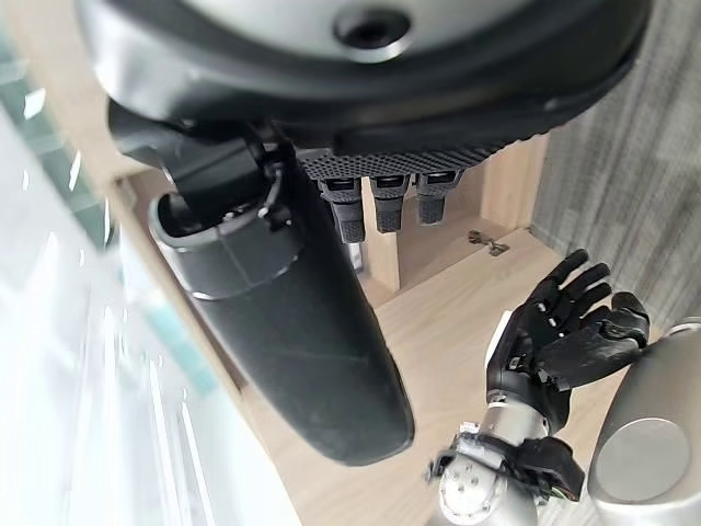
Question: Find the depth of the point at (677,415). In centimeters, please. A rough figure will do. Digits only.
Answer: 20

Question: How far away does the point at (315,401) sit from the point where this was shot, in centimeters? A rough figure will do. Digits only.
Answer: 7

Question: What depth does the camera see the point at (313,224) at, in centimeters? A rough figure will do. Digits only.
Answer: 6

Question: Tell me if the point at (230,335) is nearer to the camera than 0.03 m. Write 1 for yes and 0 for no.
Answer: 0

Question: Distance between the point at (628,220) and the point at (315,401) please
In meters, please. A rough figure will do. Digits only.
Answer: 0.86

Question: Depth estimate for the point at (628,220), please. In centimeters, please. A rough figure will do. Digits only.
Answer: 69

